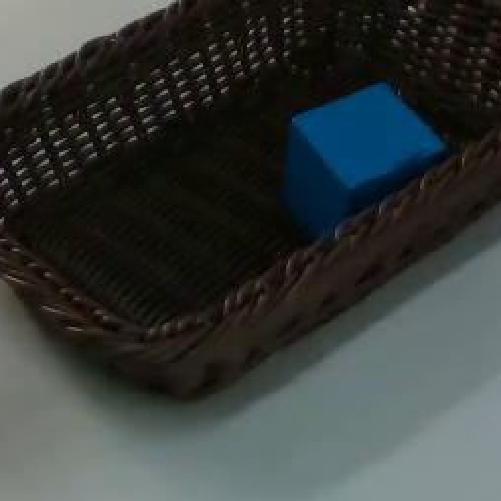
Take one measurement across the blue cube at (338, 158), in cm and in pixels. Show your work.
Physical span ≈ 6.7 cm
Edges: (284, 192), (413, 112)
Apparent span = √((413 − 284)² + (192 − 112)²) = 152 px
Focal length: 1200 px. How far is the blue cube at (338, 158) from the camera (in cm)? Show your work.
Distance from the camera = focal length × physical span ÷ apparent span = 1200 × 6.7 ÷ 152 = 52.9 cm
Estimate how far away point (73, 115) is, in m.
0.577
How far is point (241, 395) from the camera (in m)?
0.514
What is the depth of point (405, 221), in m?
0.490
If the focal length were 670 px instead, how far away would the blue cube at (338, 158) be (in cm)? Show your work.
Distance from the camera = focal length × physical span ÷ apparent span = 670 × 6.7 ÷ 152 = 29.5 cm
